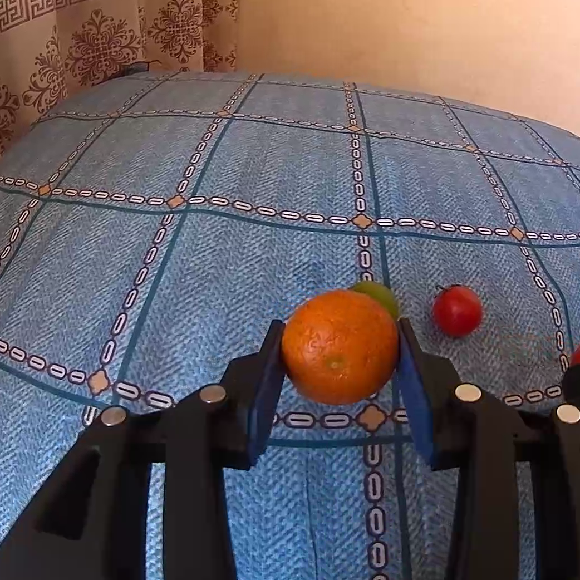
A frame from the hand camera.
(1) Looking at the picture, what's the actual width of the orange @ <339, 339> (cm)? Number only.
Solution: 3.7
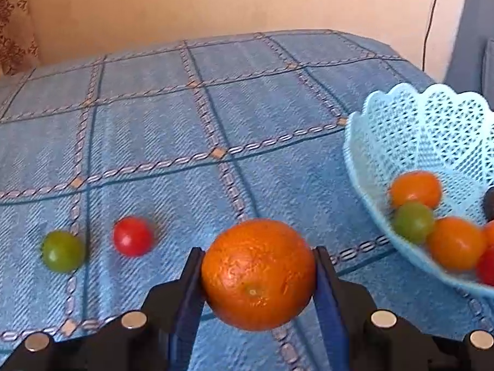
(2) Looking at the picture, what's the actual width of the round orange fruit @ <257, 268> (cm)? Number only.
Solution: 3.7
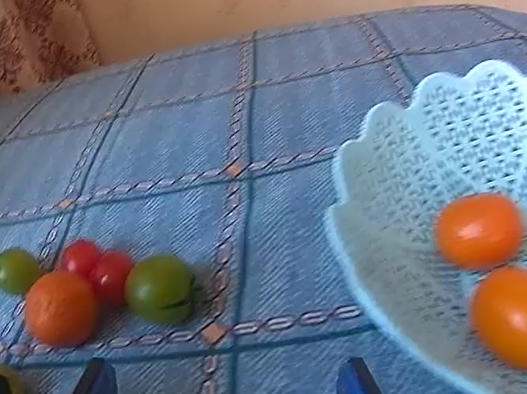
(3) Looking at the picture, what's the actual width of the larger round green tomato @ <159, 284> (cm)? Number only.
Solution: 3.2
